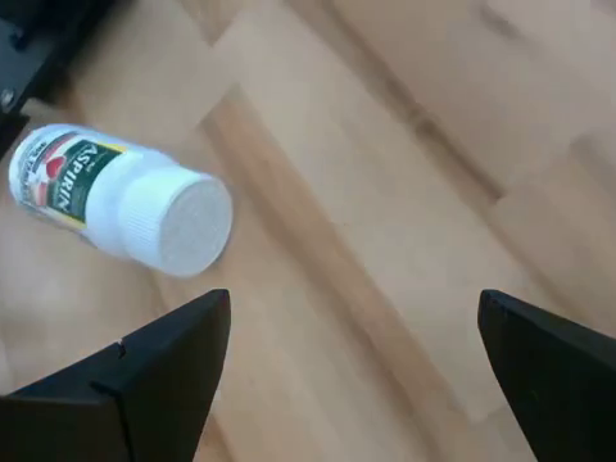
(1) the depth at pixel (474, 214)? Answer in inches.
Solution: 5.5 in
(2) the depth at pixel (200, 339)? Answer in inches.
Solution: 3.4 in
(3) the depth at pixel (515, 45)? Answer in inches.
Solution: 5.6 in
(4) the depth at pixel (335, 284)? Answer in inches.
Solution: 6.4 in
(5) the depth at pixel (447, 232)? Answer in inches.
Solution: 5.6 in
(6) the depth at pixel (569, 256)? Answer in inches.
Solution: 4.8 in
